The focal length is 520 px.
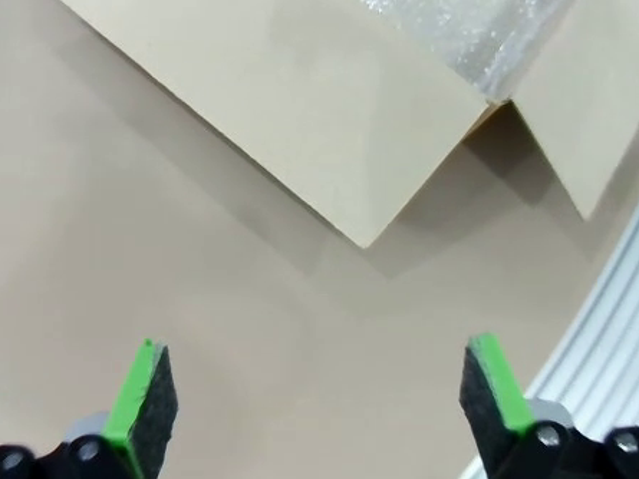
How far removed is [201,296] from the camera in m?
0.378

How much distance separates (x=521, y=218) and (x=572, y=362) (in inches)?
9.48

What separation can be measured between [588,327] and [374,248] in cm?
32.9

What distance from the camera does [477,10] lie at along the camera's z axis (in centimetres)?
42.0

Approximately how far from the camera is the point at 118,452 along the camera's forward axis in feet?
0.302

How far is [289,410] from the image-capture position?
14.71 inches

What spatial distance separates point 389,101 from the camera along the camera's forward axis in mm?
322

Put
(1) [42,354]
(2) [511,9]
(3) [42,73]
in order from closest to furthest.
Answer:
1. (1) [42,354]
2. (3) [42,73]
3. (2) [511,9]

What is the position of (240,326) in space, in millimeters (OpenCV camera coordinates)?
(-58, 64, 378)

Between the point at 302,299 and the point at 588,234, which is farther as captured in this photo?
the point at 588,234

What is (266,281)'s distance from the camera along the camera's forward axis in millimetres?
384

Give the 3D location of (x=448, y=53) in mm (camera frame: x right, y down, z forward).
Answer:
(110, -155, 409)

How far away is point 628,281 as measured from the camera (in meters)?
0.564

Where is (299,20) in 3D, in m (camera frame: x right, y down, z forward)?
(-0.012, -0.144, 0.322)

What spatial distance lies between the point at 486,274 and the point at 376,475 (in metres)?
0.179

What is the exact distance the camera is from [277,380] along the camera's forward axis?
37.6 cm

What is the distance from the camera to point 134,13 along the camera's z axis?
346 millimetres

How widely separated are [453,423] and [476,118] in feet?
0.761

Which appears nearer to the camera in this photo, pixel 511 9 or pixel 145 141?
pixel 145 141

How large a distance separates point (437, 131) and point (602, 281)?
37.6 cm

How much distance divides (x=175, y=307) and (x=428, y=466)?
23.1cm

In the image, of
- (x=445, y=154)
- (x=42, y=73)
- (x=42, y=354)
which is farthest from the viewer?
(x=42, y=73)
